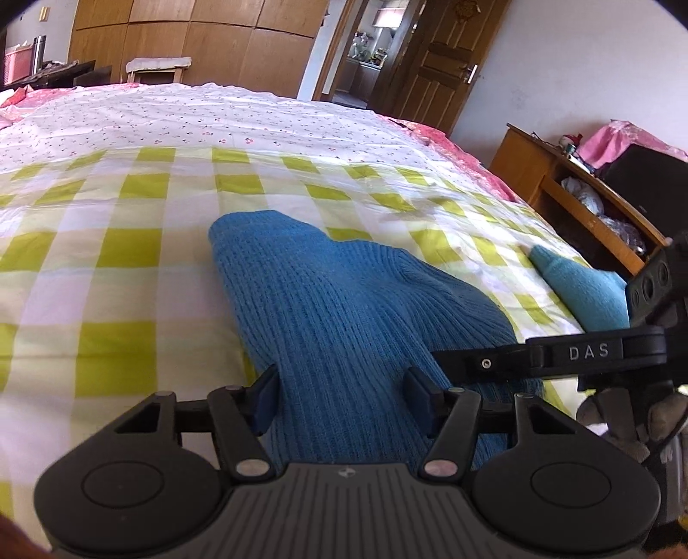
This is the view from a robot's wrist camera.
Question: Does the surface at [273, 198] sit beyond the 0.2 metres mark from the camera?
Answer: Yes.

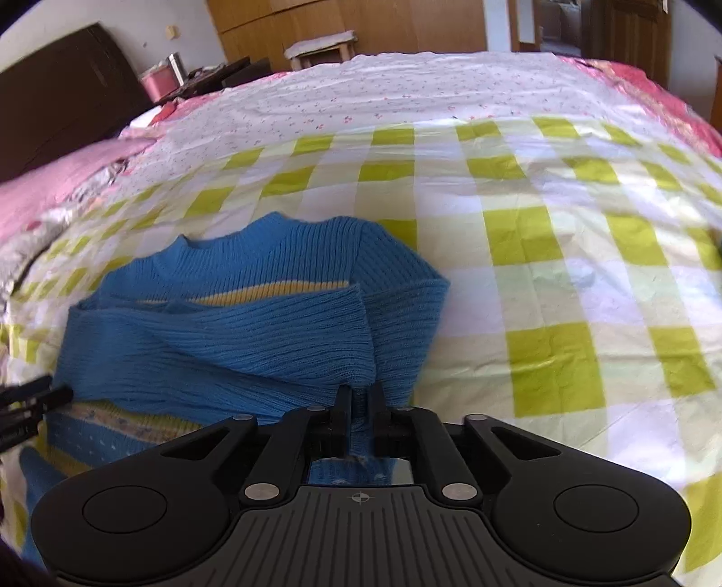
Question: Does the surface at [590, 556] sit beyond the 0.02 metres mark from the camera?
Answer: Yes.

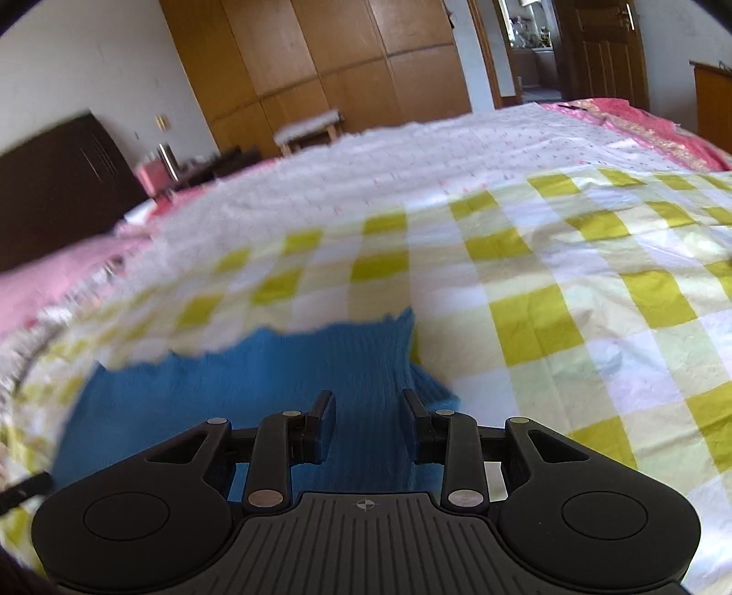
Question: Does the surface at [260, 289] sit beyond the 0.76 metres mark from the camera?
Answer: No.

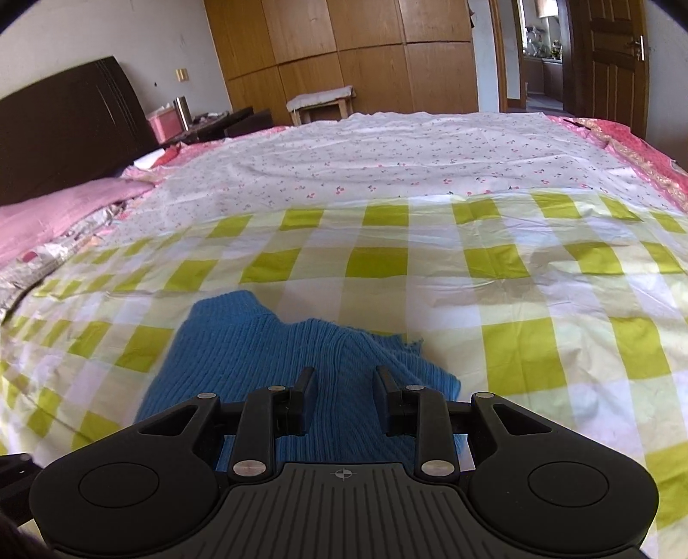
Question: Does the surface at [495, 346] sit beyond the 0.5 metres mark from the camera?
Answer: No.

